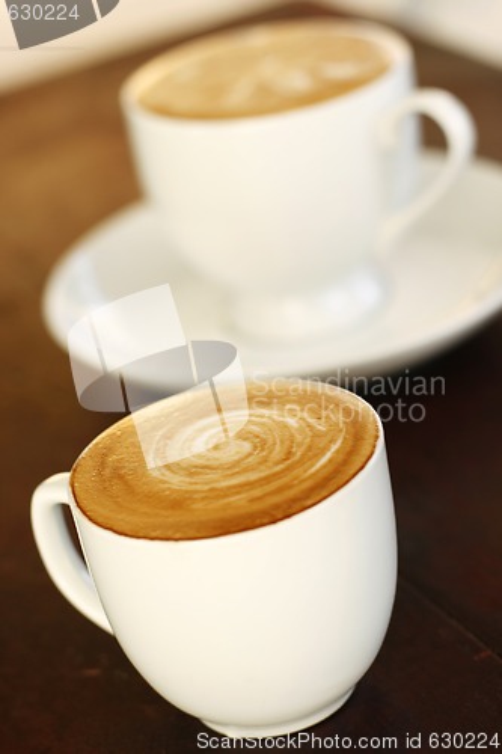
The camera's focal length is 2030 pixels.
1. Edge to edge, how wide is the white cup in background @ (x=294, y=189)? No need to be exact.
10 centimeters
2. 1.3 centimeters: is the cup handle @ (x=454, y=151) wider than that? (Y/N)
Y
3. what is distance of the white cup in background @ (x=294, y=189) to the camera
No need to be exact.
Close to 66 centimeters.
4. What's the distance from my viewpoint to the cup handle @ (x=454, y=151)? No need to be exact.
68 centimeters from the camera.
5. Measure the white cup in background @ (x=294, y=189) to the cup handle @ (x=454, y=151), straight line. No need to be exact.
My estimate is 6 centimeters.
